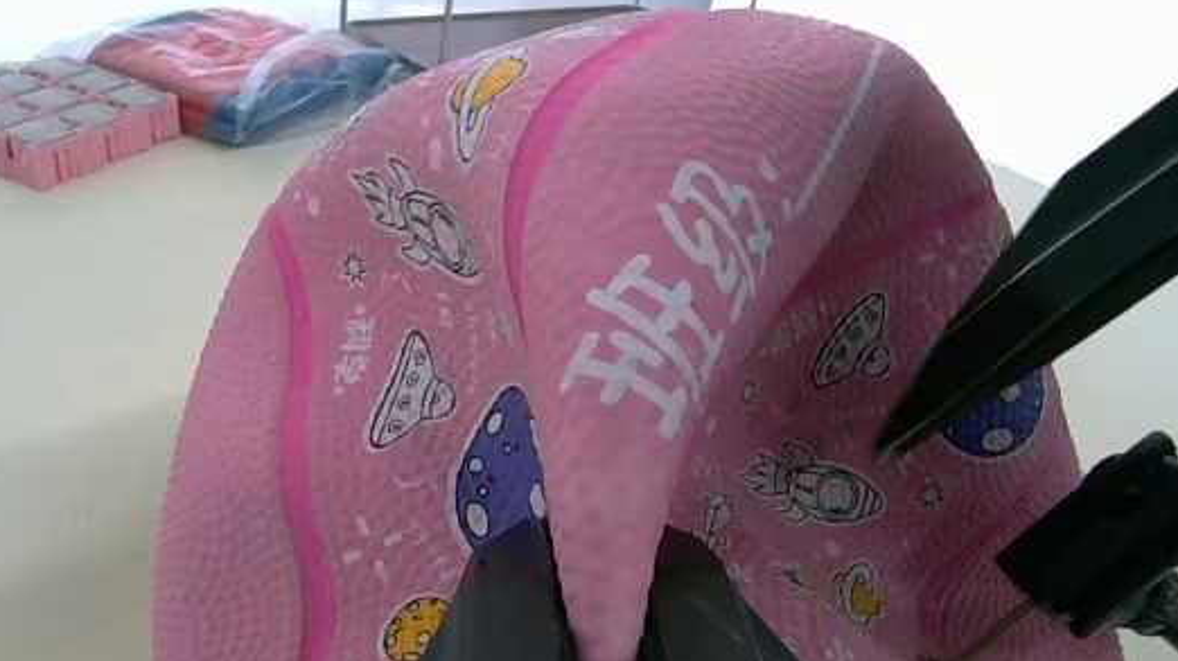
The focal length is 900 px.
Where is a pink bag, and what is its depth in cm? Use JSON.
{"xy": [619, 276], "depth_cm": 7.5}
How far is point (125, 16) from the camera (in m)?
0.53
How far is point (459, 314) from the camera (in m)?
0.12
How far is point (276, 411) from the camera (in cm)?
13.1
